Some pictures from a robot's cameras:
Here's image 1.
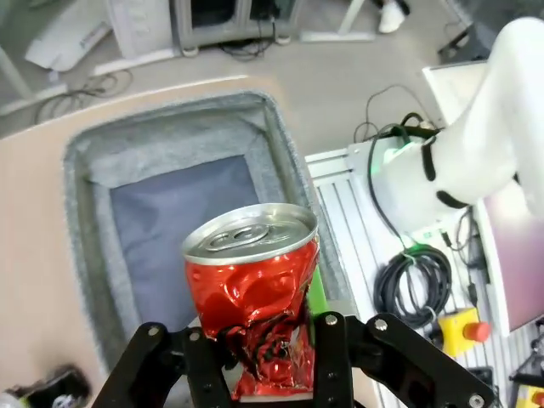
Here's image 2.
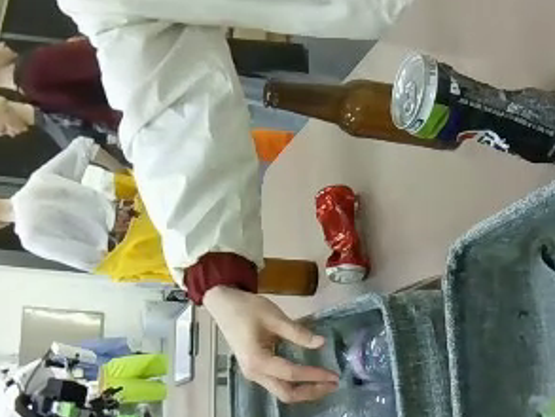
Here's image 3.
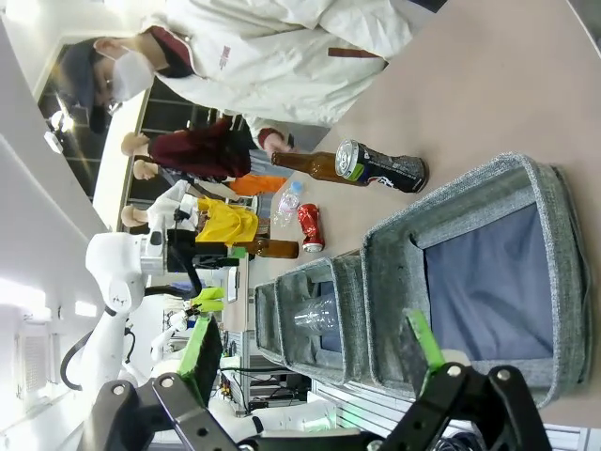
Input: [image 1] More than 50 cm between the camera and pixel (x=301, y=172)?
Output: nope
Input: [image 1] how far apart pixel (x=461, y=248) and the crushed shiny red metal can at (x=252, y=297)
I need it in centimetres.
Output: 57.3 cm
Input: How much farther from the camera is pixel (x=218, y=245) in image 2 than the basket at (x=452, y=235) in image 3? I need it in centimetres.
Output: 31.4 cm
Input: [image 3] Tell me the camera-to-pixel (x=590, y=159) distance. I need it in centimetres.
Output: 23.8 cm
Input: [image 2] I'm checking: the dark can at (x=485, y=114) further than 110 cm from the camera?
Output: nope
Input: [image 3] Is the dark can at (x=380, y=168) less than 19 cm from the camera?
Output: nope
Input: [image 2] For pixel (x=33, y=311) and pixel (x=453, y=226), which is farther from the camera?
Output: pixel (x=33, y=311)
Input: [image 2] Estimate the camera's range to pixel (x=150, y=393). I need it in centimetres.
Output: 521.1 cm
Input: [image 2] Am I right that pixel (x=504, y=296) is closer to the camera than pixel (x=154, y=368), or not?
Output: yep
